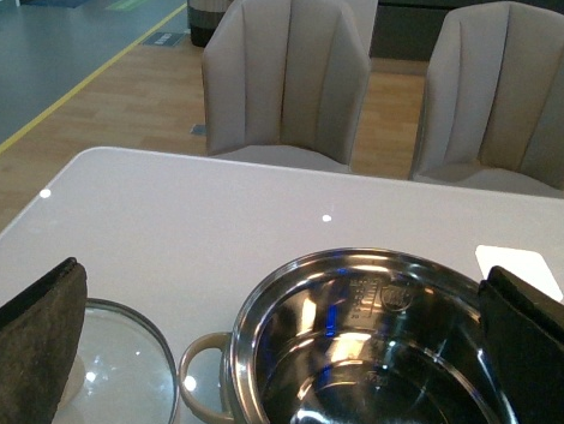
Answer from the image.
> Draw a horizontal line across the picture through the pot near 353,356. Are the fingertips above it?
yes
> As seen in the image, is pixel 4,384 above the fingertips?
no
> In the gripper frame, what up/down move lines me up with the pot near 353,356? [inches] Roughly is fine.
11 down
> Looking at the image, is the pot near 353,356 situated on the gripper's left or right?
right
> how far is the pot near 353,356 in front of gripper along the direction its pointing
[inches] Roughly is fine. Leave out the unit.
8
